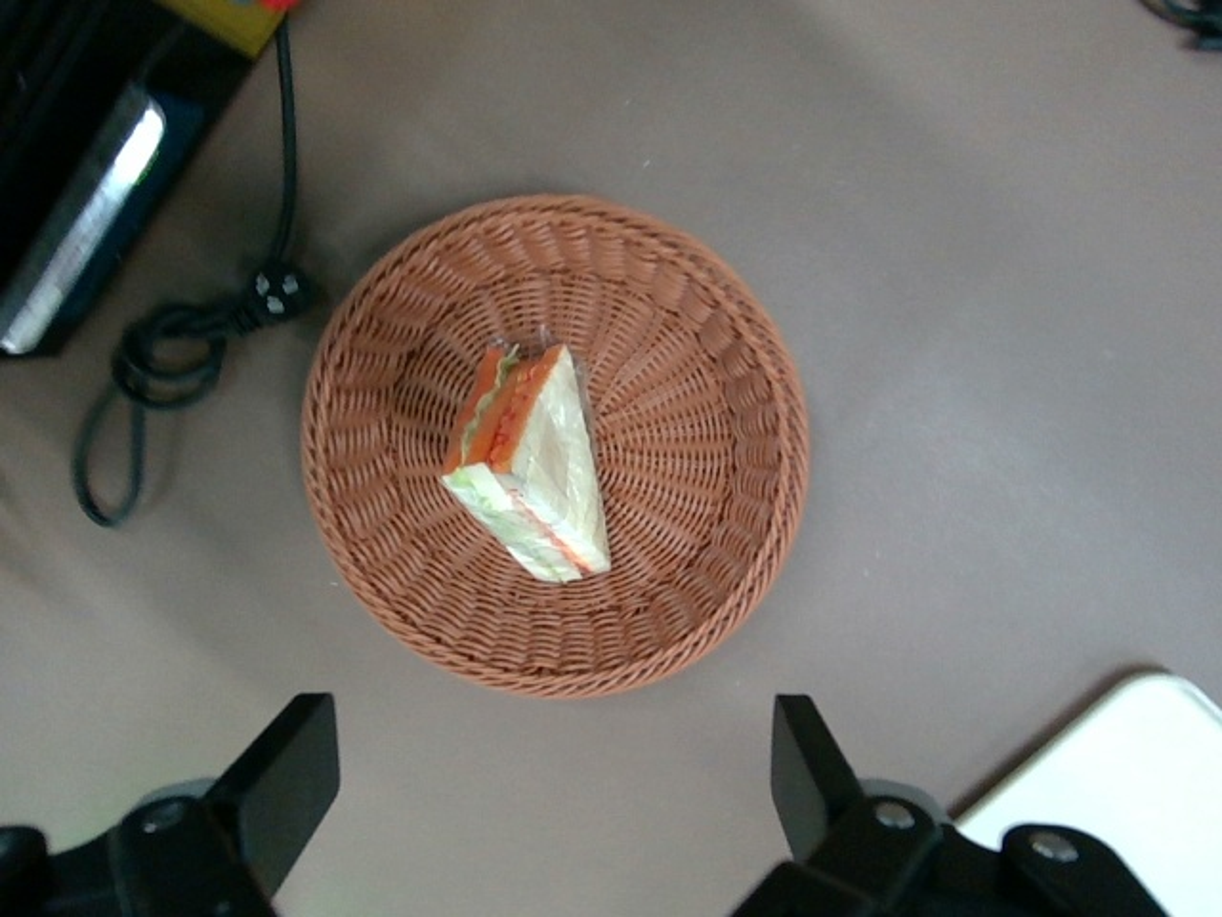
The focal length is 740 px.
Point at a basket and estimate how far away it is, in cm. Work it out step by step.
Pixel: (736, 381)
Opposite edges: (400, 245), (710, 648)
Size in pixels = sqrt((710 - 400)^2 + (648 - 245)^2) = 508 px
True size: about 28.9 cm
Depth = focal length * true size / size in pixels = 740 * 28.9 / 508 = 42.1 cm
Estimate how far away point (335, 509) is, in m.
0.44
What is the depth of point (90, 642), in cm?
52.7
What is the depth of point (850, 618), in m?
0.49
